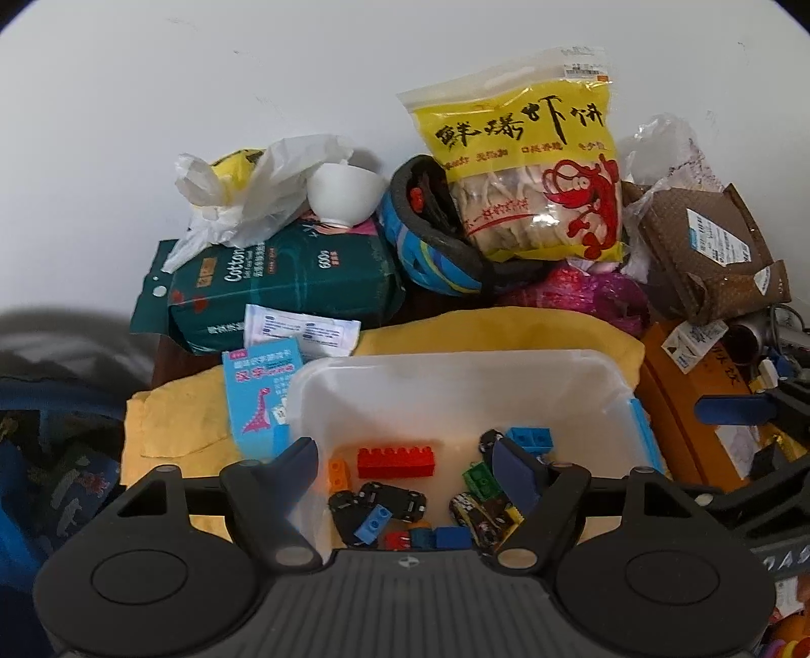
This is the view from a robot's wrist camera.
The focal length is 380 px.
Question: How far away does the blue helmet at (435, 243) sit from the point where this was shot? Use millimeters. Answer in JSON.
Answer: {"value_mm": 401}

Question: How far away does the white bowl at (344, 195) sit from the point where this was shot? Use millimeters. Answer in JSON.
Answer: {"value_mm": 403}

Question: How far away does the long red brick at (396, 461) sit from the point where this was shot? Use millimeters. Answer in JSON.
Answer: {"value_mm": 356}

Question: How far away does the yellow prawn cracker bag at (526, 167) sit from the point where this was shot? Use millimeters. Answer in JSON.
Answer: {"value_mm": 394}

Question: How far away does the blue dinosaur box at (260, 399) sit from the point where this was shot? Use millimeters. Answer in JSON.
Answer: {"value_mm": 334}

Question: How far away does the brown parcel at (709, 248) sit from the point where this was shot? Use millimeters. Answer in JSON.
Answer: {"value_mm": 359}

